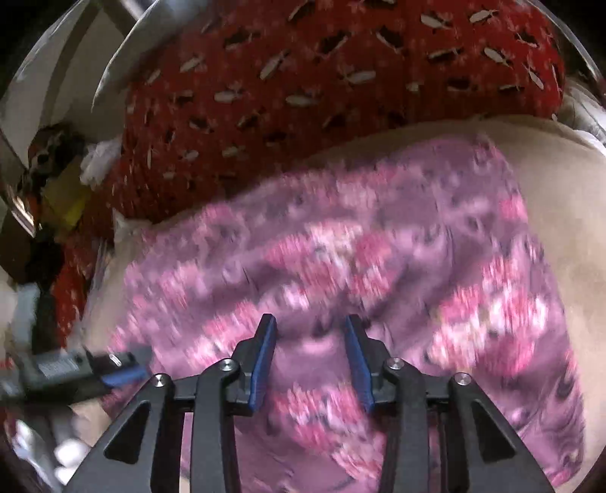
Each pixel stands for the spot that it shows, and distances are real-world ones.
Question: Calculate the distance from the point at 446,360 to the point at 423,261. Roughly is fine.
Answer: 2 inches

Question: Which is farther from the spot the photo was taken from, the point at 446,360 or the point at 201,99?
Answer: The point at 201,99

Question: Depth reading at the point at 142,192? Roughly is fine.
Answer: 17 inches

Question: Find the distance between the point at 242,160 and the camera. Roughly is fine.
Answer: 14 inches

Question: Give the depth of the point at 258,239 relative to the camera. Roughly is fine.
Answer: 7 inches

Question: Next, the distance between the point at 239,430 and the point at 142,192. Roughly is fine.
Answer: 21 inches

